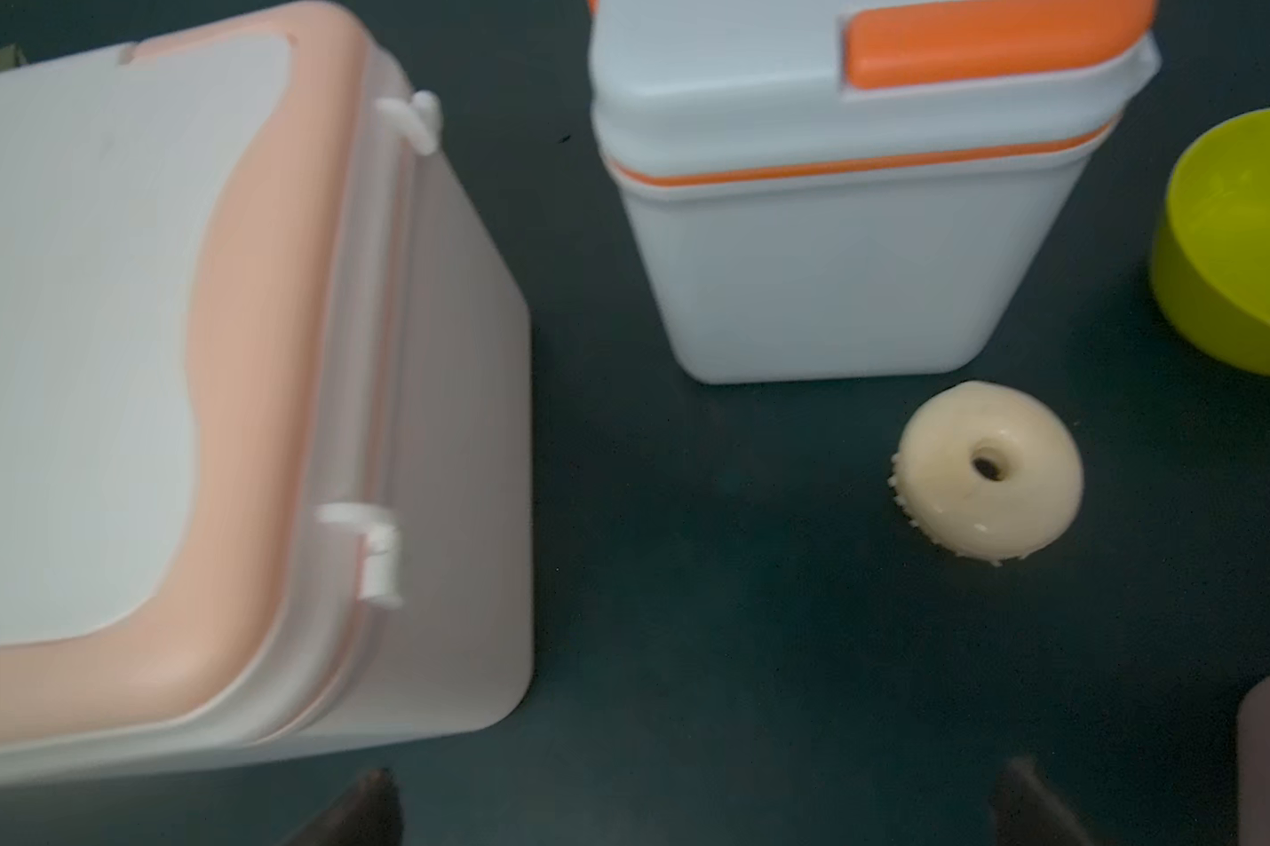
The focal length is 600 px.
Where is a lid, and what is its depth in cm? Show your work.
Pixel: (766, 51)
Opposite edges: (591, 60), (1157, 60)
Span in the image = 1157 - 591 = 566 px
Actual span: about 15.3 cm
Depth = focal length * actual span / span in the image = 600 * 15.3 / 566 = 16.2 cm
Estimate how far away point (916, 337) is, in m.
0.254
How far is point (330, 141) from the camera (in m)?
0.172
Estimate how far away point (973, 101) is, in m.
0.160
